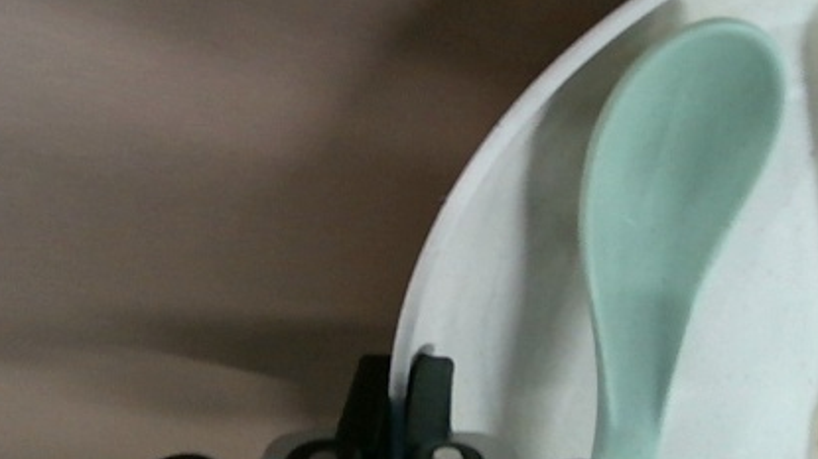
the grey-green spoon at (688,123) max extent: 7.4 cm
